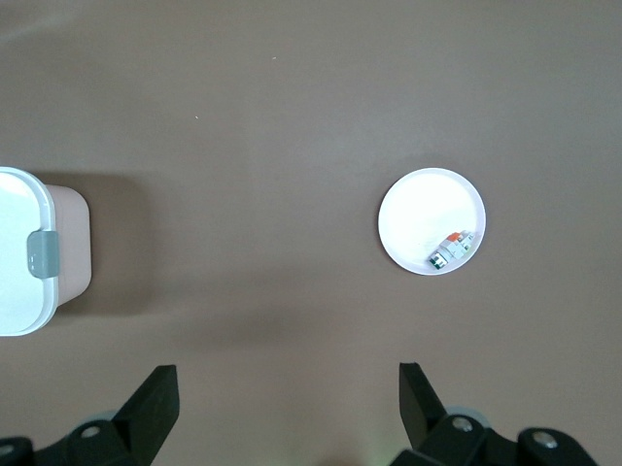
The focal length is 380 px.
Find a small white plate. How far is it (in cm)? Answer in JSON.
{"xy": [432, 221], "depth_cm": 65.5}
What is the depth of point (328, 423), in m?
0.695
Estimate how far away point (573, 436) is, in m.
0.693
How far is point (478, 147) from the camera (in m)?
0.648
